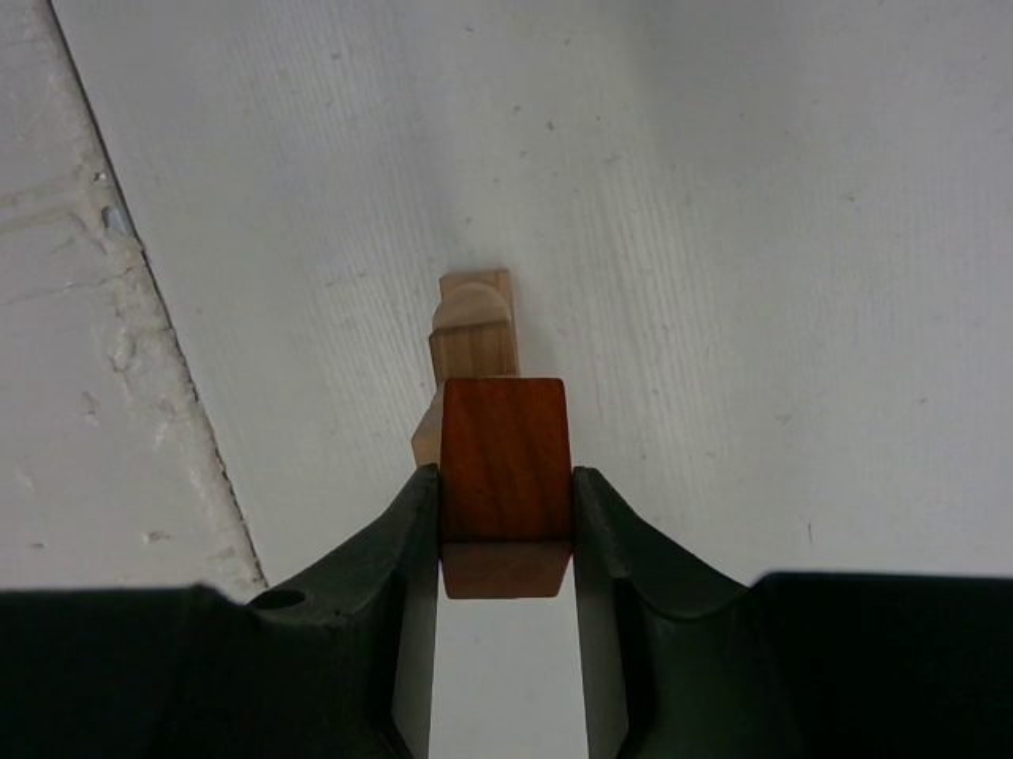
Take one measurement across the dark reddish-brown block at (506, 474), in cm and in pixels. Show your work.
True size ≈ 5.5 cm
Edges: (506, 378), (506, 596)
Apparent size = 596 - 378 = 218 px
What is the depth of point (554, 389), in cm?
14.5
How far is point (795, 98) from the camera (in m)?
0.26
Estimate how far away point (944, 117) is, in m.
0.26
